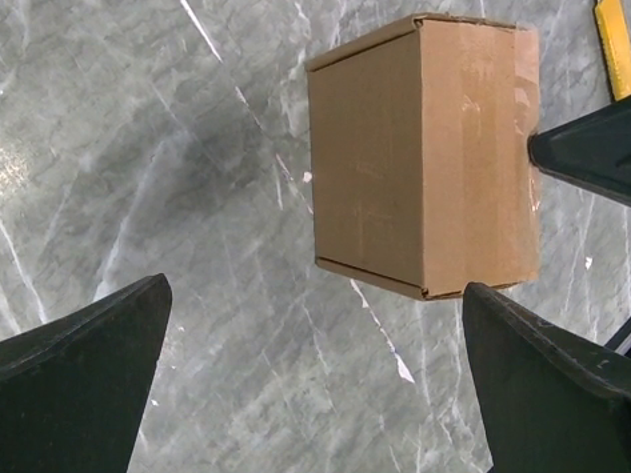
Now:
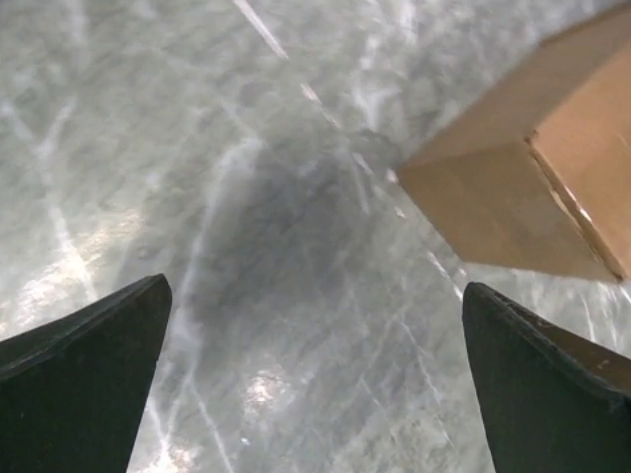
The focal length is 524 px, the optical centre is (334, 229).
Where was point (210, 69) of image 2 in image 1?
[149, 63]
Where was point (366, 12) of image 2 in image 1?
[298, 27]
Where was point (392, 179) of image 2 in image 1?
[306, 180]
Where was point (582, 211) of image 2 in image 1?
moved
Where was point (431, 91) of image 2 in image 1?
hidden
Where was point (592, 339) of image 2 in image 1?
[457, 327]
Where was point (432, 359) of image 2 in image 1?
[325, 338]
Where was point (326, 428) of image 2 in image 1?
[228, 393]
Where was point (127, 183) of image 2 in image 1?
[60, 162]
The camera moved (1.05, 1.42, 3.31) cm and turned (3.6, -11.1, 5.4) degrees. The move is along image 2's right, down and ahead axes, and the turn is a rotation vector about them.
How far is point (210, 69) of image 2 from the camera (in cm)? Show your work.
In image 1: (149, 63)
Lens distortion: small
With the camera's turn undone = (149, 63) rotated by (-3.6, 11.1, -5.4) degrees = (247, 118)
Disparity in y = 118 - 69 = 49 px
Pixels from centre = 118 - 229 = -111 px
Depth = (focal length * move down - pixels from centre * move ahead) / disparity = (524 * 1.42 - (-111) * 3.31) / 49 = (744.08 - (-367.41)) / 49 = 1111.49 / 49 = 22.7 cm
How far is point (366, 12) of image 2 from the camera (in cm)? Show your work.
In image 1: (298, 27)
Lens distortion: small
With the camera's turn undone = (298, 27) rotated by (-3.6, 11.1, -5.4) degrees = (382, 63)
Disparity in y = 63 - 12 = 51 px
Pixels from centre = 63 - 229 = -166 px
Depth = (focal length * move down - pixels from centre * move ahead) / disparity = (524 * 1.42 - (-166) * 3.31) / 51 = (744.08 - (-549.46)) / 51 = 1293.54 / 51 = 25.4 cm
